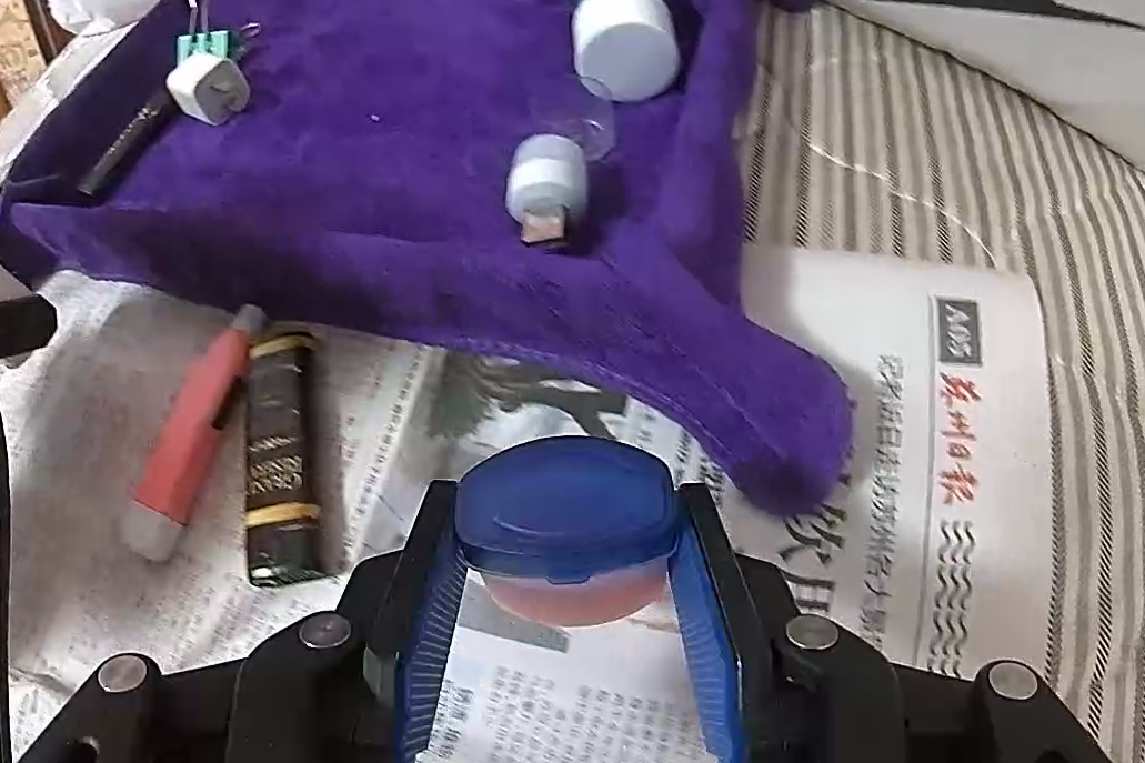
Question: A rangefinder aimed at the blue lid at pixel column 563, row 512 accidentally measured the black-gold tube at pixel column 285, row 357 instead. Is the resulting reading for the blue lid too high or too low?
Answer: too high

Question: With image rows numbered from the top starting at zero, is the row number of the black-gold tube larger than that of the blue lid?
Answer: no

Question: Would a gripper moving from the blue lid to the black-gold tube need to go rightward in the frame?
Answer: no

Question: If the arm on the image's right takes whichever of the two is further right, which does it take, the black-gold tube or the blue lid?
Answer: the blue lid

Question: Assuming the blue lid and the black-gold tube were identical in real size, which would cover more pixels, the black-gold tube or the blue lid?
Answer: the blue lid

